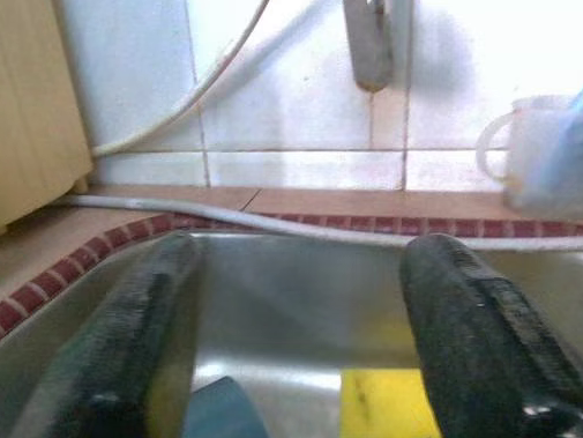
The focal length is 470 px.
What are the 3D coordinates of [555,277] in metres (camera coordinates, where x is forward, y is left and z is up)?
(0.319, -0.176, -0.039)

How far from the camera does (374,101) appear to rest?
1.296ft

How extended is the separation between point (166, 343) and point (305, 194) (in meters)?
0.36

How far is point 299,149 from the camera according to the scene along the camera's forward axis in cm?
42.6

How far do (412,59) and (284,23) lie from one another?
10.7 cm

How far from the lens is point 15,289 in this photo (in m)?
0.29

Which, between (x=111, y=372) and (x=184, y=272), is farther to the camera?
(x=184, y=272)

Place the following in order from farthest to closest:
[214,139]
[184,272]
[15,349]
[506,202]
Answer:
[214,139] → [506,202] → [15,349] → [184,272]

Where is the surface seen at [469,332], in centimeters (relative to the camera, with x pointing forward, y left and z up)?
(7.1, -2.7, -1.7)

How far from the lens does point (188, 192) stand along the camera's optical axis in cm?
44.3

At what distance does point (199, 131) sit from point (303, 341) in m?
0.22

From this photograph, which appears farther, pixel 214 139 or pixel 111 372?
pixel 214 139

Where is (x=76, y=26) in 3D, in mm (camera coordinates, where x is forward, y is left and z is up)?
(425, 200, 180)

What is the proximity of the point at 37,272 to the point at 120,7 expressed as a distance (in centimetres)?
24.8

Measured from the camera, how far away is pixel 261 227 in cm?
36.7

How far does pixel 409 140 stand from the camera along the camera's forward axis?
1.316ft

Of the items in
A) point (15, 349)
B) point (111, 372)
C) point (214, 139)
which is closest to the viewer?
point (111, 372)

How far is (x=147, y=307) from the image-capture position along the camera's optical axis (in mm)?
67

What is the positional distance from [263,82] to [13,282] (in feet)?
0.83

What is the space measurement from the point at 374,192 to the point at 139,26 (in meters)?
0.26

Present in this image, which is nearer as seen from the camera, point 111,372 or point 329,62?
point 111,372

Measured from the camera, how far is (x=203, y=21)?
1.311ft

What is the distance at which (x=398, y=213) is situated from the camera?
0.37 m
